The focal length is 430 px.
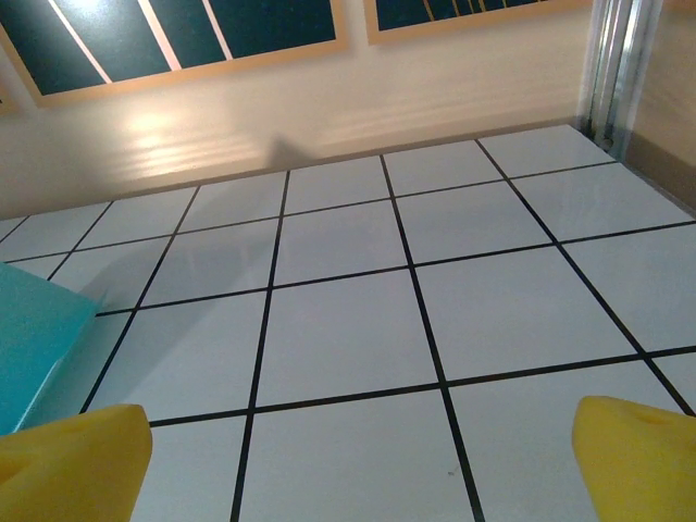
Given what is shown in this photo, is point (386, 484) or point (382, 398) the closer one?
point (386, 484)

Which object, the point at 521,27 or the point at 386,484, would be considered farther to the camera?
the point at 521,27

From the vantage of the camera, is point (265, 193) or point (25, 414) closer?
point (25, 414)

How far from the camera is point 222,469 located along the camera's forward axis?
0.201 m

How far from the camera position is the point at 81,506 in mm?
73

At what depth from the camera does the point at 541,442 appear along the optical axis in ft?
0.615

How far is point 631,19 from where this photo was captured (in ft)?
1.304

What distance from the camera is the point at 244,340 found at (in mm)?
268

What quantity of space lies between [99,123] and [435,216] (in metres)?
0.368

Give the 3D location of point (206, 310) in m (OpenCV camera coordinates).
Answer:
(-0.098, 0.031, 0.297)

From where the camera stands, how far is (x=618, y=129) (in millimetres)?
442

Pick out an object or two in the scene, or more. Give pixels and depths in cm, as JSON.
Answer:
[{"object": "plane", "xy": [33, 326], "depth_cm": 26.5}]

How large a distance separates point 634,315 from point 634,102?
304 millimetres

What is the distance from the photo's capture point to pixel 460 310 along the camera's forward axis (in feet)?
0.851

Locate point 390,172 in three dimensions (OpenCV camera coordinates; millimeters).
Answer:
(43, -92, 423)

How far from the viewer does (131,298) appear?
321 millimetres

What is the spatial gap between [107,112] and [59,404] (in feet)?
1.060

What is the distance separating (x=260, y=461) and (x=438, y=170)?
307 mm
